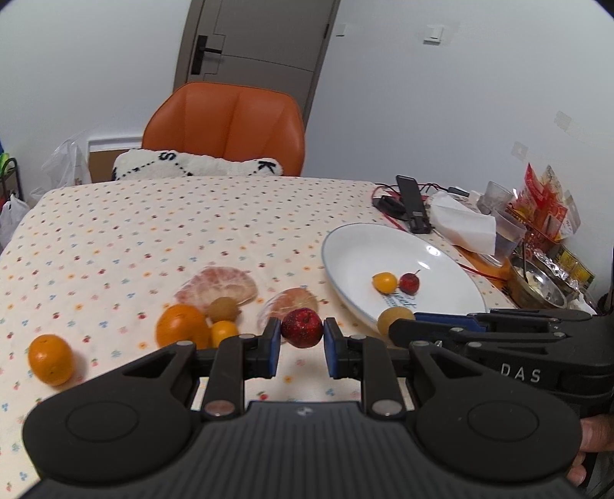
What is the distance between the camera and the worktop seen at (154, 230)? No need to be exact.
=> 319 mm
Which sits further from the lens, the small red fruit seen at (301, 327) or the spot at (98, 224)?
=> the spot at (98, 224)
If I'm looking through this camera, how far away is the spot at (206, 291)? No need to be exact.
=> 240 mm
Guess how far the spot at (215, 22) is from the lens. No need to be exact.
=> 1094 mm
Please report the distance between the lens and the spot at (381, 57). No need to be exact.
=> 1124 mm
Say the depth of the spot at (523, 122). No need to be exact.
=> 650 mm
